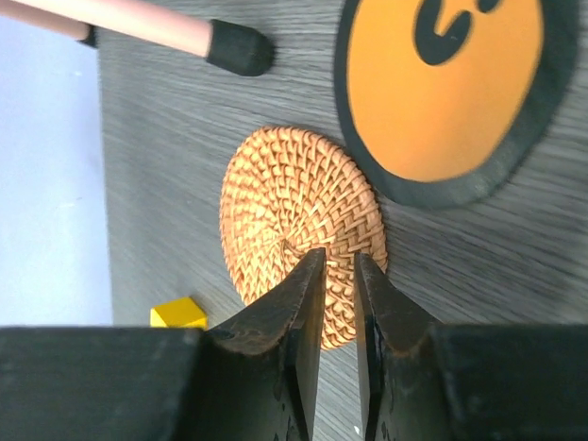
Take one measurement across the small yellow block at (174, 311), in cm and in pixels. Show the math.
Physical span ≈ 3.2 cm
Edge pixels: (151, 310), (204, 313)
Span in pixels = sqrt((204 - 151)^2 + (313 - 310)^2) = 53 px
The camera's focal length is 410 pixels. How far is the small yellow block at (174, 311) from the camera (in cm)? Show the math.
Distance from the camera = focal length * physical span / span in pixels = 410 * 3.2 / 53 = 24.8 cm
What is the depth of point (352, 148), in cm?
15.3
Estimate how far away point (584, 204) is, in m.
0.106
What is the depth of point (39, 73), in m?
0.345
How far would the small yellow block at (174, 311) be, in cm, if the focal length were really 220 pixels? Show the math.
Distance from the camera = focal length * physical span / span in pixels = 220 * 3.2 / 53 = 13.3 cm
